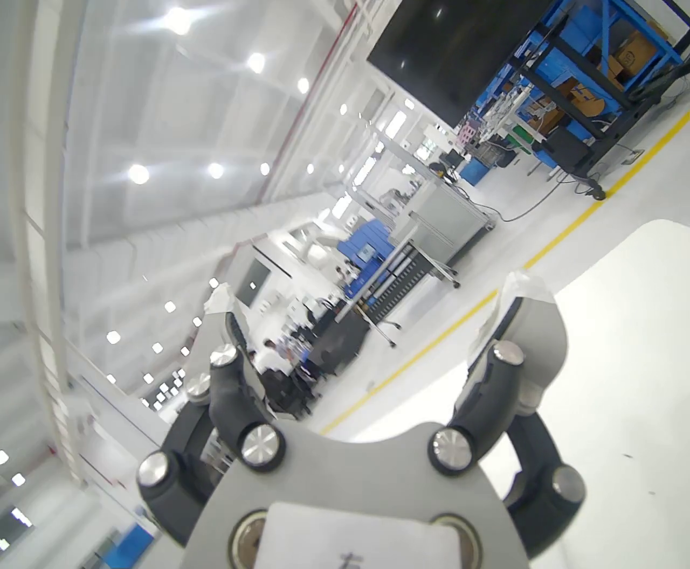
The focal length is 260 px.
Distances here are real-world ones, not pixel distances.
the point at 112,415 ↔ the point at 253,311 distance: 3.89 meters
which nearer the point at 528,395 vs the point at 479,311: The point at 528,395
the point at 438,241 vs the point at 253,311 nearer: The point at 438,241
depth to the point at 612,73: 1.78 meters
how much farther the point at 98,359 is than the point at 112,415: 1.59 meters
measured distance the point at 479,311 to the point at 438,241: 1.37 meters
